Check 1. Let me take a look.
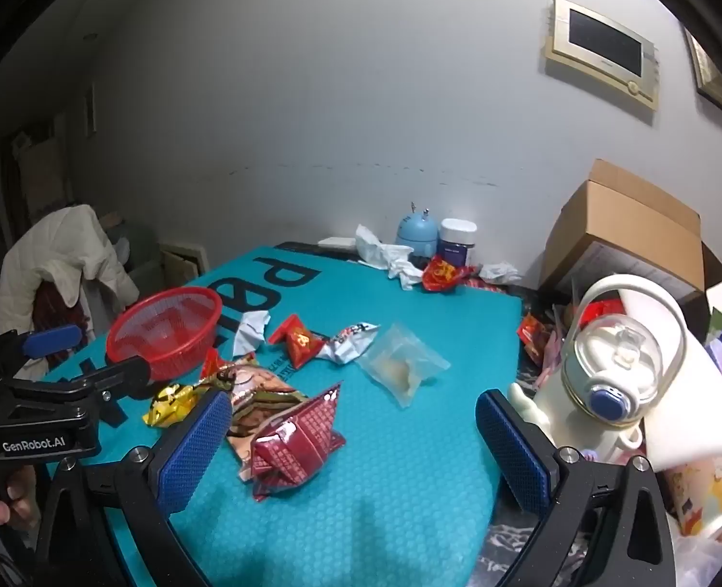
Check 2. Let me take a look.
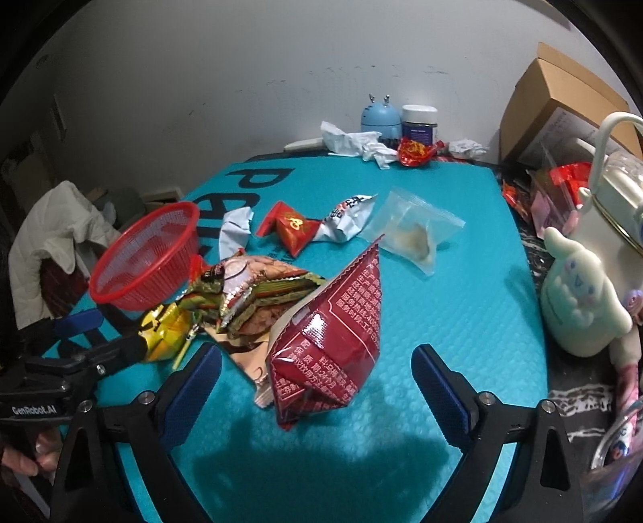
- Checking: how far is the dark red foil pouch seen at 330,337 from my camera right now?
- Somewhere near 0.099 metres.
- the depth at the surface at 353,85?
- 0.407 metres.
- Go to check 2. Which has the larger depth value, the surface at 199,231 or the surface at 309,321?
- The surface at 199,231 lies farther out.
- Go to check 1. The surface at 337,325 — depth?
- 0.415 metres from the camera.
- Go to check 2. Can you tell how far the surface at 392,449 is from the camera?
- 0.117 metres, roughly.
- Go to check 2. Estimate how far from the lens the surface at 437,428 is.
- Its depth is about 0.118 metres.
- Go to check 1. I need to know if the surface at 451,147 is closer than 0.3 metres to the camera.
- nope
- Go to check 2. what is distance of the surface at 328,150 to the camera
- Somewhere near 0.477 metres.
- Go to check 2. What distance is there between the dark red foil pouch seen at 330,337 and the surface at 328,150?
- Roughly 0.476 metres in a straight line.
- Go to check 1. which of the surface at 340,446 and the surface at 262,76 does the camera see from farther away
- The more distant is the surface at 262,76.
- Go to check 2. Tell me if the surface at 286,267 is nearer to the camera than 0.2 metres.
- yep
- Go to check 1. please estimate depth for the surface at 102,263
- About 0.586 metres.
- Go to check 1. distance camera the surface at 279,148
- It's roughly 0.662 metres from the lens.
